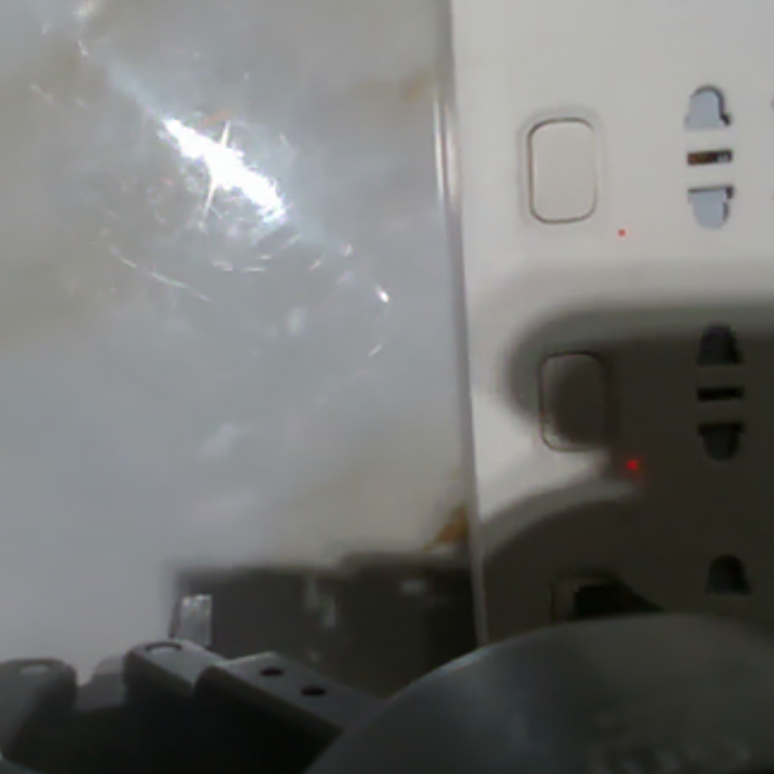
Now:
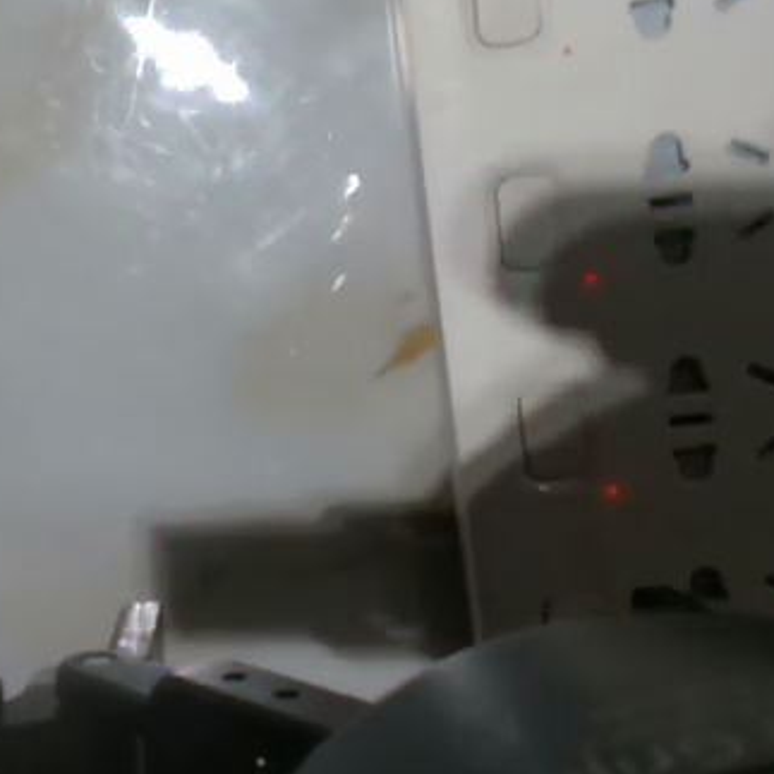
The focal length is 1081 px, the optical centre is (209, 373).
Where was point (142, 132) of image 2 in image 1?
[200, 285]
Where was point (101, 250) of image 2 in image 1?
[147, 393]
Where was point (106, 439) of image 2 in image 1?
[139, 584]
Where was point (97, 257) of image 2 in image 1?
[142, 400]
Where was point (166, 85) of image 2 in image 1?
[227, 239]
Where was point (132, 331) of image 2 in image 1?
[173, 476]
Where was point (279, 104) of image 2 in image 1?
[333, 262]
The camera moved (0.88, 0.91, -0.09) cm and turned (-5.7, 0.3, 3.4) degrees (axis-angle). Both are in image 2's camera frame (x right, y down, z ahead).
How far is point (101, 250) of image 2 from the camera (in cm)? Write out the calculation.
In image 1: (147, 393)
Lens distortion: small
Corrected for the turn = (147, 393) rotated by (5.7, -0.3, -3.4) degrees = (139, 289)
Shift in y = 289 - 250 = 39 px
Pixels from centre = 289 - 373 = -84 px
Depth = (focal length * move down - pixels from centre * move ahead) / shift = (1081 * 0.91 - (-84) * (-0.09)) / 39 = (983.71 - 7.56) / 39 = 976.15 / 39 = 25.0 cm
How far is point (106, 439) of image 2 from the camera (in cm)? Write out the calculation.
In image 1: (139, 584)
Lens distortion: small
Corrected for the turn = (139, 584) rotated by (5.7, -0.3, -3.4) degrees = (144, 478)
Shift in y = 478 - 439 = 39 px
Pixels from centre = 478 - 373 = 105 px
Depth = (focal length * move down - pixels from centre * move ahead) / shift = (1081 * 0.91 - 105 * (-0.09)) / 39 = (983.71 - (-9.45)) / 39 = 993.16 / 39 = 25.5 cm
